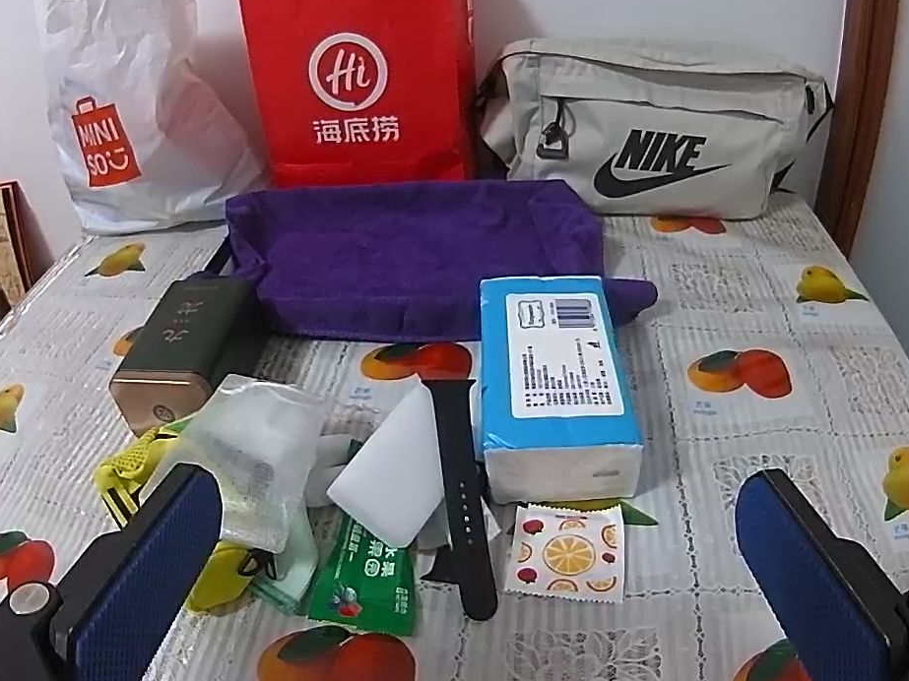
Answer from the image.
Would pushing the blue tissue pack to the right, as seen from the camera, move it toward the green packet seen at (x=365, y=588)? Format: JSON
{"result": "no"}
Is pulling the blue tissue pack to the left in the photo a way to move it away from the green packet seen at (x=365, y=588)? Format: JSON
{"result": "no"}
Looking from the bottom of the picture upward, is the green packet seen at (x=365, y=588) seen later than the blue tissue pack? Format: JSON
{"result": "no"}
